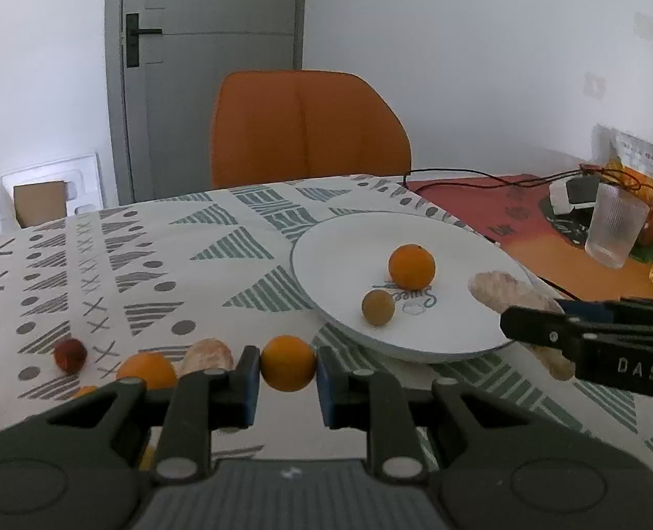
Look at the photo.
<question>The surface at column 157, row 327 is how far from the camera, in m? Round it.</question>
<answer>approx. 0.27 meters</answer>
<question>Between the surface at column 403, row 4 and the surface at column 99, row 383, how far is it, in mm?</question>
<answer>approx. 1310 millimeters</answer>
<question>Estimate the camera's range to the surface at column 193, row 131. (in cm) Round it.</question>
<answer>approx. 155 centimeters</answer>
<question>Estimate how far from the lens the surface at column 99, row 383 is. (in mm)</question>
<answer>approx. 214 millimeters</answer>
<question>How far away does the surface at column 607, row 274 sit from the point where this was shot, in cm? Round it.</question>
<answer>approx. 43 centimeters</answer>
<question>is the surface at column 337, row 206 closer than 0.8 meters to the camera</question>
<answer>yep</answer>
